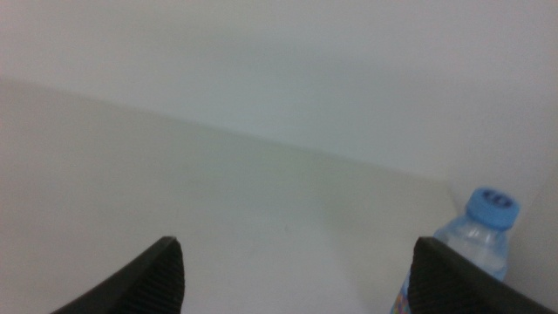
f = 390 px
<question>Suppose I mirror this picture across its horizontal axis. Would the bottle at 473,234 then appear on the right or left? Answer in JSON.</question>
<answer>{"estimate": "right"}</answer>
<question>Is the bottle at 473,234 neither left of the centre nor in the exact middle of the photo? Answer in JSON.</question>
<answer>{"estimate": "yes"}</answer>
